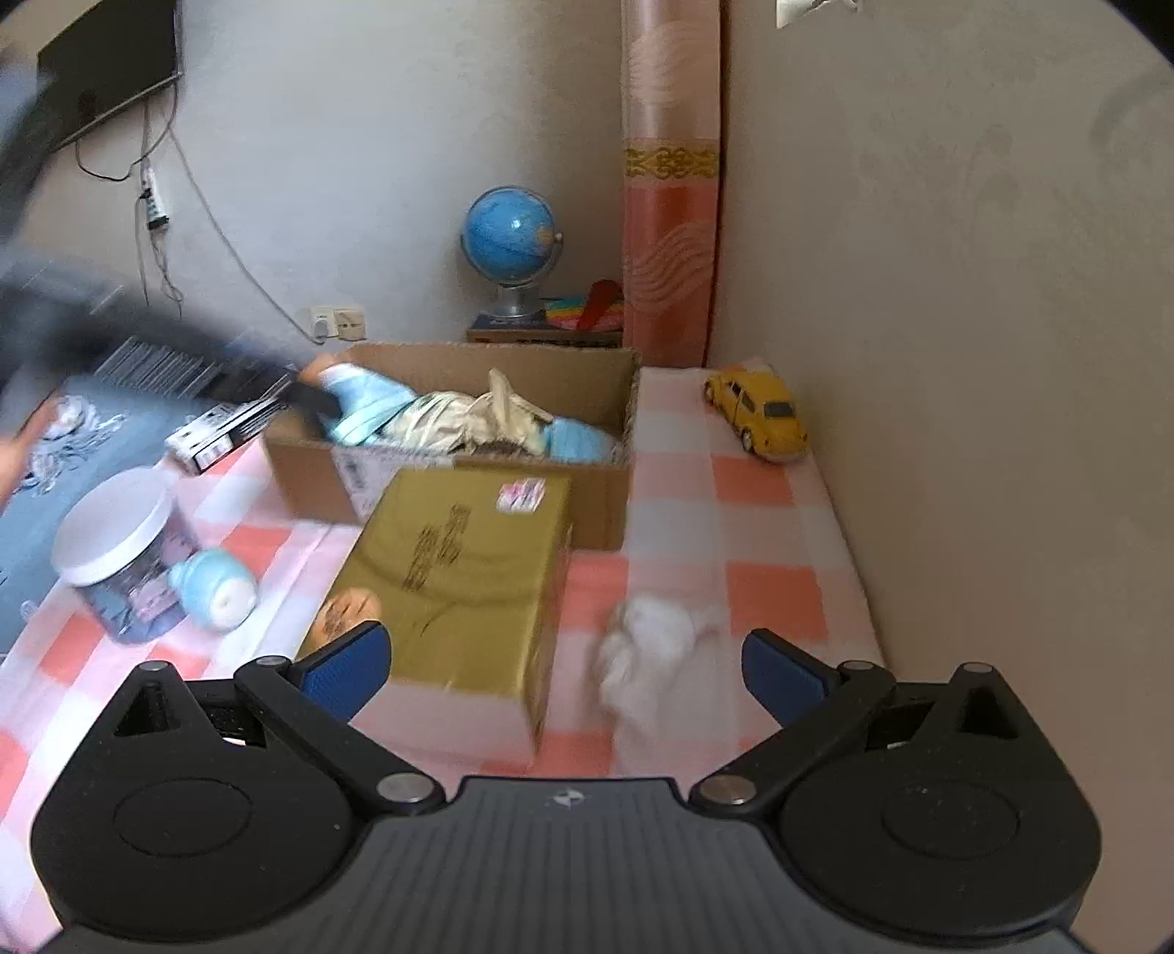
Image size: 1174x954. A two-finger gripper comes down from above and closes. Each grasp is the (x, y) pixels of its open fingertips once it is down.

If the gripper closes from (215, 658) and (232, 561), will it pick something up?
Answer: Yes

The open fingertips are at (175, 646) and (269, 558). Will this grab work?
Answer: Yes

